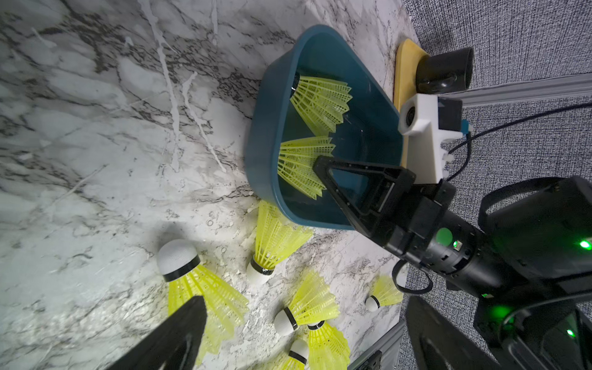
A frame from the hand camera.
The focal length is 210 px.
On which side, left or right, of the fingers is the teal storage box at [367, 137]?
right
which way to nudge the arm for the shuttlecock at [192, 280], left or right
left
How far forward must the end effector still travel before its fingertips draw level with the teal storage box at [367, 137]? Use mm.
280 millimetres
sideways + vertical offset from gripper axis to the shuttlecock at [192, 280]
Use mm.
left by 82 millimetres / down by 39 millimetres
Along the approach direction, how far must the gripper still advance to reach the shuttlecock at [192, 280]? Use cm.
4.6 centimetres
